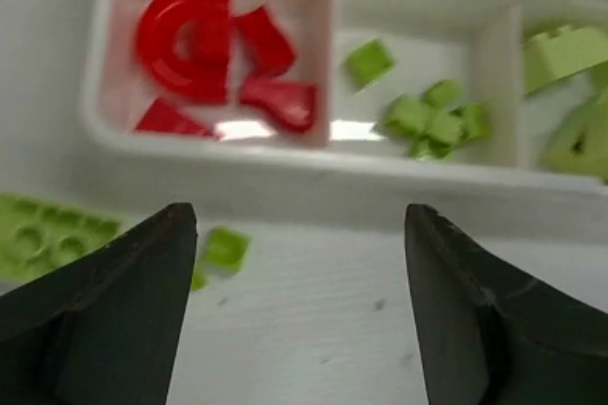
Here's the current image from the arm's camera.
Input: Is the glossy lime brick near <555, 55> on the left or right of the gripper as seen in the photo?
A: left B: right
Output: B
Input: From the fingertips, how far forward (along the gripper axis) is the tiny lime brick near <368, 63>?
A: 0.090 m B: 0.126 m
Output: B
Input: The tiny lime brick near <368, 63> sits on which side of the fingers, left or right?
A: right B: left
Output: A
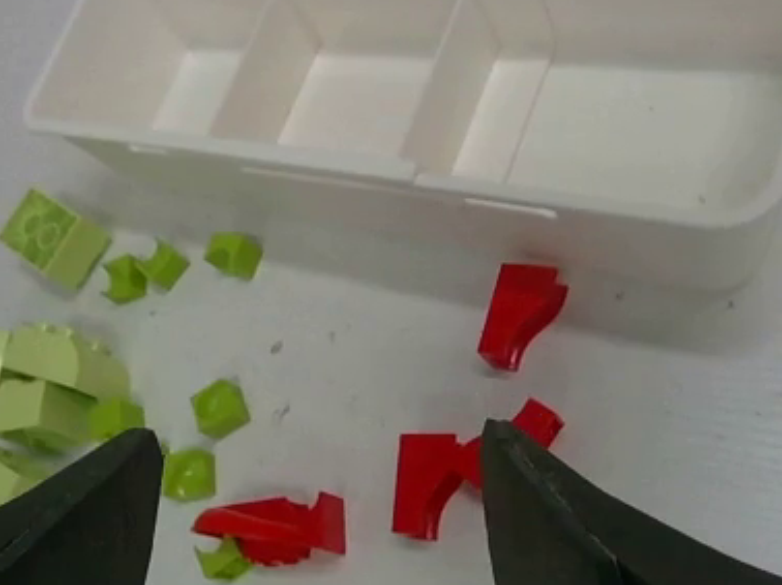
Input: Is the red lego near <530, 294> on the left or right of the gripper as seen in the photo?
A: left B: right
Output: B
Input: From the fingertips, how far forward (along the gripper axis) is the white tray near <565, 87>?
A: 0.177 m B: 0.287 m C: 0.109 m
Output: A
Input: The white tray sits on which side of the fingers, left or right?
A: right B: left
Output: A
